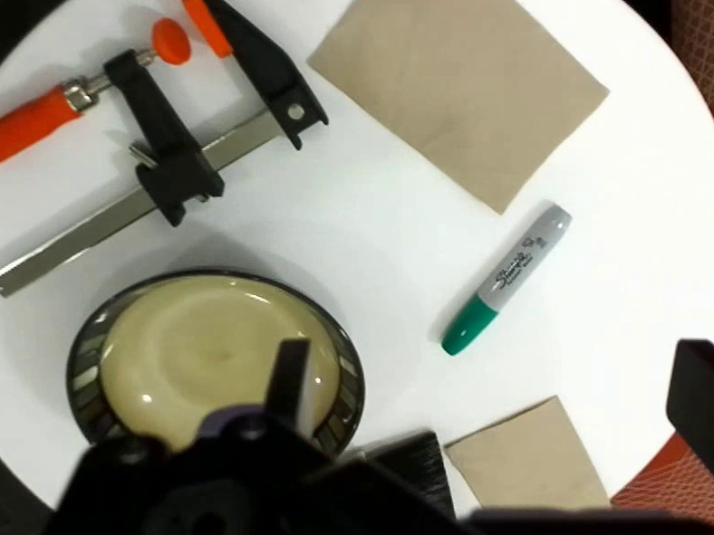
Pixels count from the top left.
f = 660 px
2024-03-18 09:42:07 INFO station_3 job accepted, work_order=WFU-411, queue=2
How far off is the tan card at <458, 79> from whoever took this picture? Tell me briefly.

It's roughly 42.3 cm from the lens.

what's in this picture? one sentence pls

A white table holds a bar clamp with orange parts, a shiny yellowish-green dish with a dark patterned rim, a marker, two tan squares and a dark-bristled brush, with black gripper parts at the edges.

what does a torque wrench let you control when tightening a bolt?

The tightening torque applied

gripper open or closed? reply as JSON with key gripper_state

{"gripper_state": "open"}

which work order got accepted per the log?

The accepted work order is WFU-411.

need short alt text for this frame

Assorted tools and household items on a white table, seen from a robot gripper's camera.

